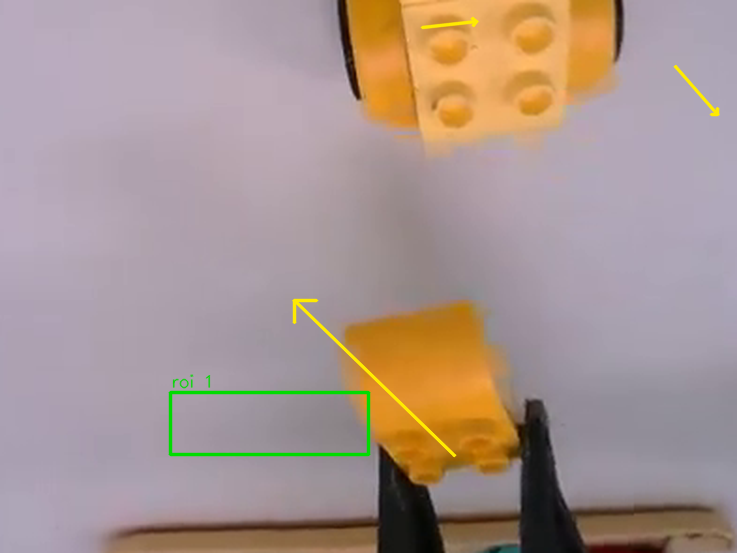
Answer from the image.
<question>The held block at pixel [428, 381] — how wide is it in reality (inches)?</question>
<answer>1.3</answer>
